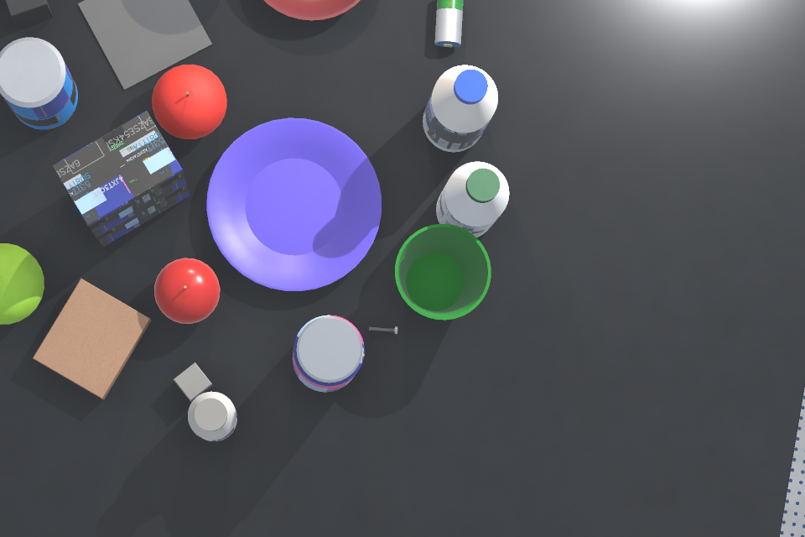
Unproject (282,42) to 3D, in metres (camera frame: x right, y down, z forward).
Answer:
(-0.119, -0.224, 1.950)

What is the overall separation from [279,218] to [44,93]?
0.870 feet

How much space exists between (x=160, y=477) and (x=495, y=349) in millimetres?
349

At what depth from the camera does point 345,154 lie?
192.7cm

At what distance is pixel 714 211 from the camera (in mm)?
1960

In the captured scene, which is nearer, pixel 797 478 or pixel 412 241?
pixel 412 241

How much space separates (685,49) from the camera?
6.484ft

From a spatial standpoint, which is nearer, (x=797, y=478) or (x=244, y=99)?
(x=244, y=99)

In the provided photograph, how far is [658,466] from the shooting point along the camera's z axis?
6.328 feet

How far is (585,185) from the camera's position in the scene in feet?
6.412

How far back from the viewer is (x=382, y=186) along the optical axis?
6.369 ft

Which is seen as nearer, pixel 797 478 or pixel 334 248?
pixel 334 248

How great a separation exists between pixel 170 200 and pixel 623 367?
0.472 meters

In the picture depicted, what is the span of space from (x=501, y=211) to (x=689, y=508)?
35.9cm

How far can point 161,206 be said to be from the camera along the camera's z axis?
1891mm

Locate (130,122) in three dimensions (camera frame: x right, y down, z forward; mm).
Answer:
(-245, -131, 1769)

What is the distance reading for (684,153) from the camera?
6.446 ft
